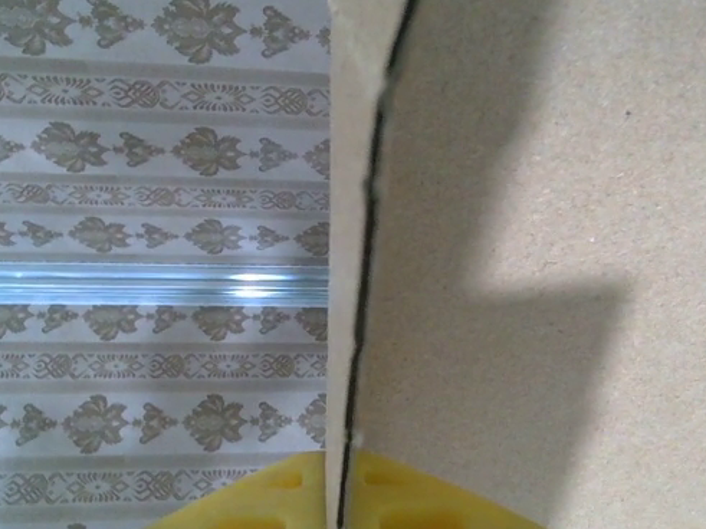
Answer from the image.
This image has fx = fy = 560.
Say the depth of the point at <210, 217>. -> About 652 millimetres.
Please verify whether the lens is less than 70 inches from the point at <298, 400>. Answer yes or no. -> Yes.
